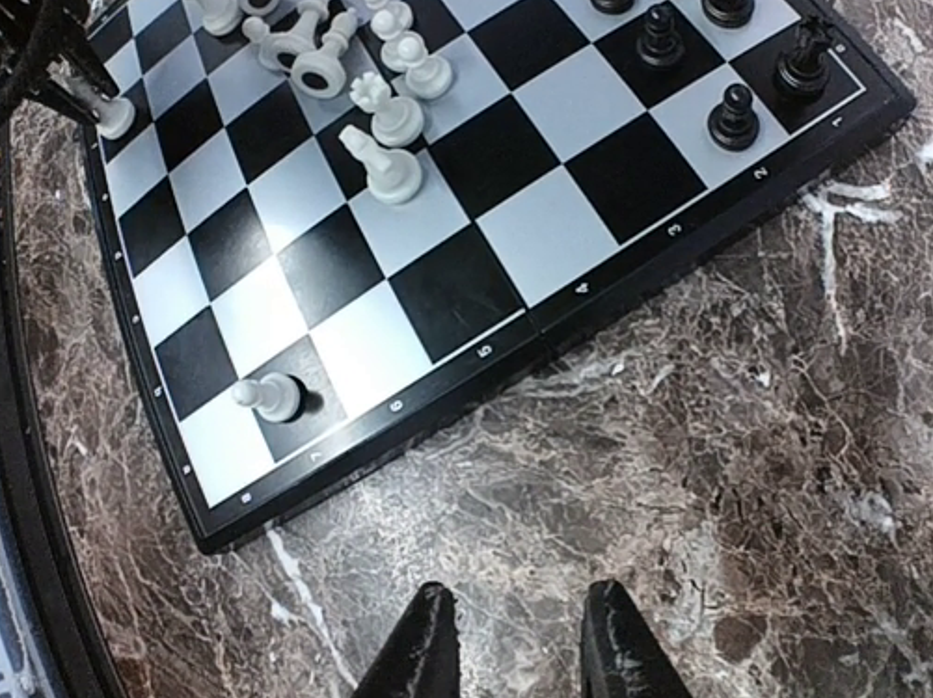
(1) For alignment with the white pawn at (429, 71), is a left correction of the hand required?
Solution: yes
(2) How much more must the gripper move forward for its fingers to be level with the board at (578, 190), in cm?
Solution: 12.0 cm
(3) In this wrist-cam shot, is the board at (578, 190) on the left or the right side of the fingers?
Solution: right
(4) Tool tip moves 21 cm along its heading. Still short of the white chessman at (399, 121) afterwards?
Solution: no
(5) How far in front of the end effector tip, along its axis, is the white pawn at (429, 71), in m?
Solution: 0.148 m
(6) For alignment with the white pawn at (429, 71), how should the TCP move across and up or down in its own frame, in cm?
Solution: 3.0 cm left / 6.5 cm up
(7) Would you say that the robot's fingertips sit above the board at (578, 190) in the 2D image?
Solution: no
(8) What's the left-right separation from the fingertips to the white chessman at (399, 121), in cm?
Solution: 3.9 cm left
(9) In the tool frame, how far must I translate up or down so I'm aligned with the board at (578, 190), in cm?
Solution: 3.2 cm up
